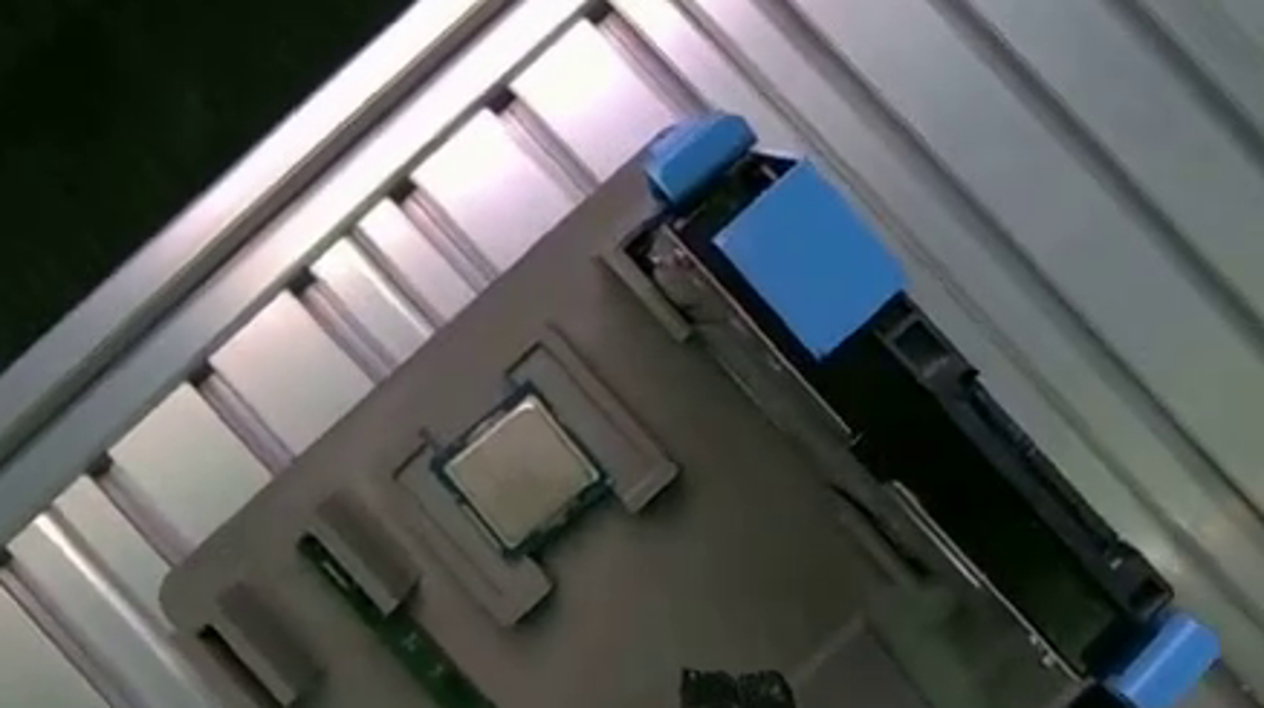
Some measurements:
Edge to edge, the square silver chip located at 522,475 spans 3.4 centimetres.
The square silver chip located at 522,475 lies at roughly 31.3 centimetres from the camera.
